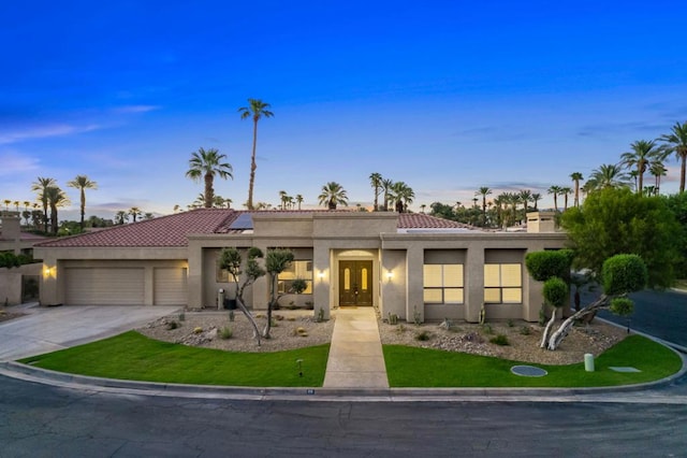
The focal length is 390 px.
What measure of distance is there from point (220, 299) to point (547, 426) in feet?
58.5

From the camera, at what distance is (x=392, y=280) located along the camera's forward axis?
65.5 feet

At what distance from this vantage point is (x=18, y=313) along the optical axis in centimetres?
2150

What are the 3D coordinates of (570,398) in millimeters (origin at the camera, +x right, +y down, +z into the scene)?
(6284, 4680, 10914)

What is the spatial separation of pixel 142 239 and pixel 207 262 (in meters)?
4.95

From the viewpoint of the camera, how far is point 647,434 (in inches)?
347

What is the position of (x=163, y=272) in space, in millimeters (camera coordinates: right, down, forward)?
(-11044, 2670, 24219)

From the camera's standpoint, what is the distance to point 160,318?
787 inches

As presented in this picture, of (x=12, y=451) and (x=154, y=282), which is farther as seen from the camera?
(x=154, y=282)

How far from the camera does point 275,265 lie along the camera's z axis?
51.1 ft

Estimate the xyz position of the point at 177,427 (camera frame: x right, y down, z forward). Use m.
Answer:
(-3.83, 4.57, 9.10)

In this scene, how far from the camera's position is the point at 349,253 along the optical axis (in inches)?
886

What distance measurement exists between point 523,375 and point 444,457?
18.8ft

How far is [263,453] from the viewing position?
7965 millimetres

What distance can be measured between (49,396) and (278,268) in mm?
7918

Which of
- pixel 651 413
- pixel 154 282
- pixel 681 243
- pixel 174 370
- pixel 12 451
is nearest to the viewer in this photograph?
pixel 12 451

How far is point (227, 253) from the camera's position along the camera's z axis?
15602 mm

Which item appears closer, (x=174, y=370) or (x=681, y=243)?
(x=174, y=370)

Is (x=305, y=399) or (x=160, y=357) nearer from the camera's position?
(x=305, y=399)

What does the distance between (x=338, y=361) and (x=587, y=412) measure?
736 cm

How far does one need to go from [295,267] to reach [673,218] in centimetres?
1854

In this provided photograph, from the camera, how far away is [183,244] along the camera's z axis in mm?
23969

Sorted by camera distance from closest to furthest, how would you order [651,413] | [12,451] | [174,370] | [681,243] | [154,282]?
[12,451] < [651,413] < [174,370] < [681,243] < [154,282]
